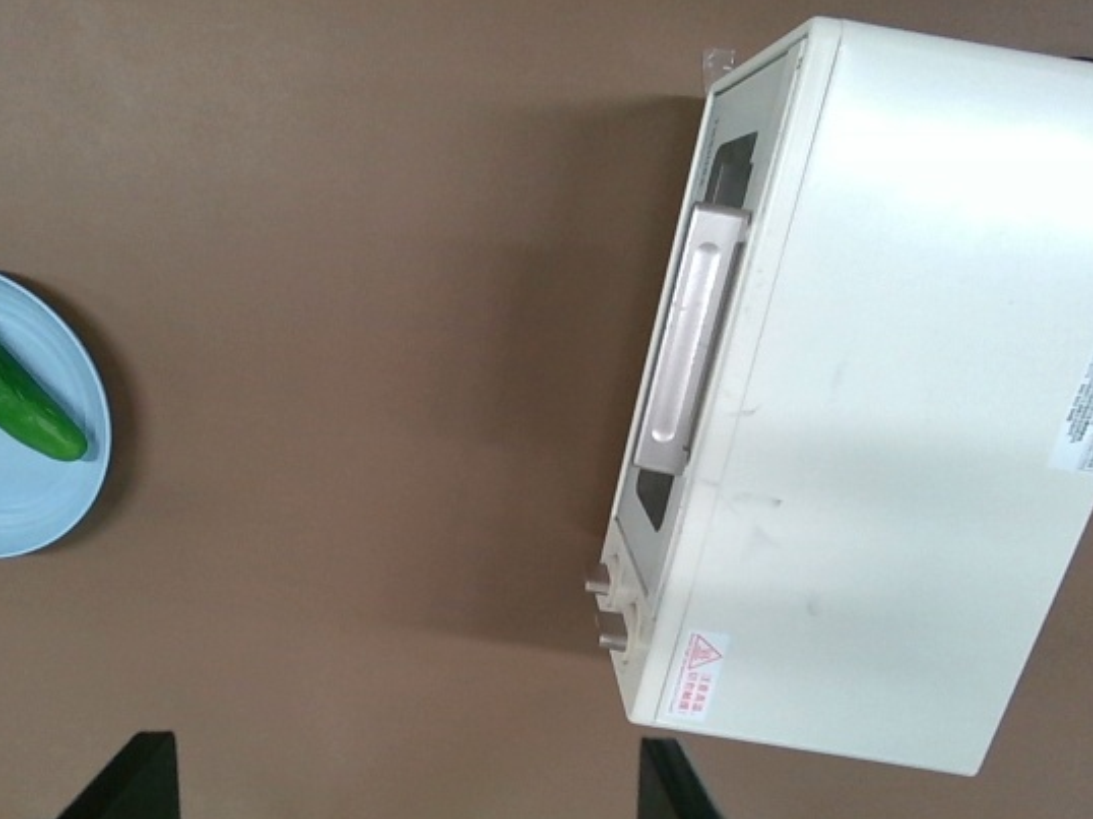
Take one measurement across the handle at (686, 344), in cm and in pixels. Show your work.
Actual size ≈ 13.1 cm
Edge pixels: (654, 470), (722, 209)
Apparent size = √((722 - 654)² + (470 - 209)²) = 270 px
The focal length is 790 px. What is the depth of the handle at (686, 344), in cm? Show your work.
Depth = focal length × actual size / apparent size = 790 × 13.1 / 270 = 38.3 cm
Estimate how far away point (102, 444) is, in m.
0.585
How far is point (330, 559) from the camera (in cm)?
63.0
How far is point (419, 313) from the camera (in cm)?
57.1
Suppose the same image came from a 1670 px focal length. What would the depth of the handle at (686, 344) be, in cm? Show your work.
Depth = focal length × actual size / apparent size = 1670 × 13.1 / 270 = 81.0 cm
